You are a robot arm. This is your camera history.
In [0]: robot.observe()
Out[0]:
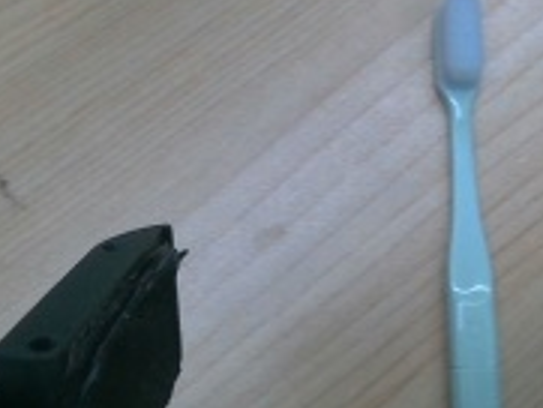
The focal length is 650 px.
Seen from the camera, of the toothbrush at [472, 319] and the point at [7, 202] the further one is the point at [7, 202].
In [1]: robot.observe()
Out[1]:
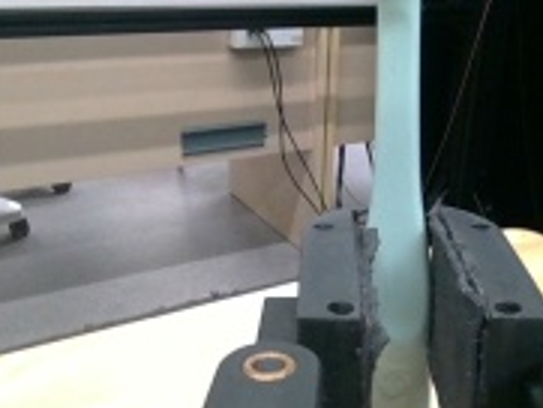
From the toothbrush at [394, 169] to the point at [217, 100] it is fifty-seven inches.
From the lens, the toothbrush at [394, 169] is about four inches away.
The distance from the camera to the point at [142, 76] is fifty-seven inches.
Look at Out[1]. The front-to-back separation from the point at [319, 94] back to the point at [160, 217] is seventeen inches.
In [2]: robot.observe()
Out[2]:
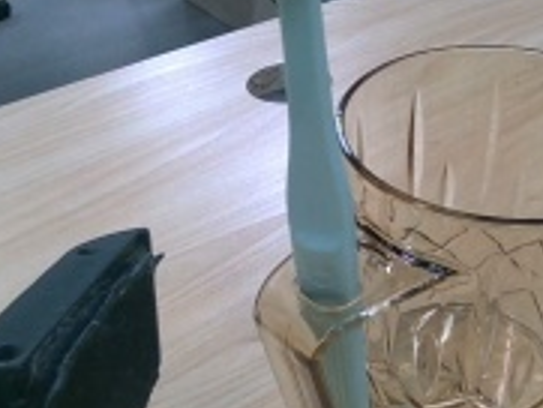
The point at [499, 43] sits sixteen inches from the camera.
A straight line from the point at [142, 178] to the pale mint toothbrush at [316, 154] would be nine inches long.
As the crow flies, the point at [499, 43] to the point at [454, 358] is twelve inches.
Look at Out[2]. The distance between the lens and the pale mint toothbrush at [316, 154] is four inches.
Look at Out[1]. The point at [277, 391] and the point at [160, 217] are eighty inches apart.
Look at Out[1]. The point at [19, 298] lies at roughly sixty-four inches from the camera.
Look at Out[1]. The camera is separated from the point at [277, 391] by three inches.
